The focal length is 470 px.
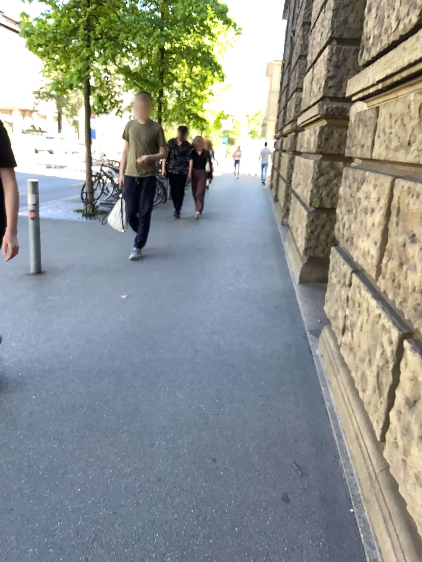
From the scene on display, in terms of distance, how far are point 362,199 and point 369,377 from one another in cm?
89

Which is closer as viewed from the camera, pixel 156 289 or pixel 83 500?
pixel 83 500

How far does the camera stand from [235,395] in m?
2.67

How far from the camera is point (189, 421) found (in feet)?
7.86

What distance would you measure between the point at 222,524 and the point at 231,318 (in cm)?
217

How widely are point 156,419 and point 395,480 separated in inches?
48.3

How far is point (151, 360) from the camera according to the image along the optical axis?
3039 millimetres

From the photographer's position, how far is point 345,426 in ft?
7.53

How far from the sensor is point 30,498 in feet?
6.00

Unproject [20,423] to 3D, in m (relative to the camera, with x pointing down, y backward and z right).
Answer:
(0.70, -2.30, -0.93)

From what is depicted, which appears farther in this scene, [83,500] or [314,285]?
[314,285]

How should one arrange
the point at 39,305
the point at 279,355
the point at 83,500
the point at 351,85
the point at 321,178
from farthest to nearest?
the point at 321,178 > the point at 39,305 > the point at 279,355 > the point at 351,85 > the point at 83,500

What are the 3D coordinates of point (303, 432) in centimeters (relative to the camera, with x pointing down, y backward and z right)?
(76, -235, 45)

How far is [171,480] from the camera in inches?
77.4

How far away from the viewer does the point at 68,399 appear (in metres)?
2.52

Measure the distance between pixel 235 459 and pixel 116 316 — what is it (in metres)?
1.93

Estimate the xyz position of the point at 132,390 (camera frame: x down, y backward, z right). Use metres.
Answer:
(0.63, -2.65, -0.45)

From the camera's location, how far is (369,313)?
2064 millimetres

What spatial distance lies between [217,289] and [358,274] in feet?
7.68

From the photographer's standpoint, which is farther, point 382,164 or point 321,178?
point 321,178

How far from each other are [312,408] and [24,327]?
215cm

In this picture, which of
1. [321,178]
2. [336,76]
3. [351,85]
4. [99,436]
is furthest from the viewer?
[321,178]

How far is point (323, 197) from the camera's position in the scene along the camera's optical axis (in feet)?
15.1
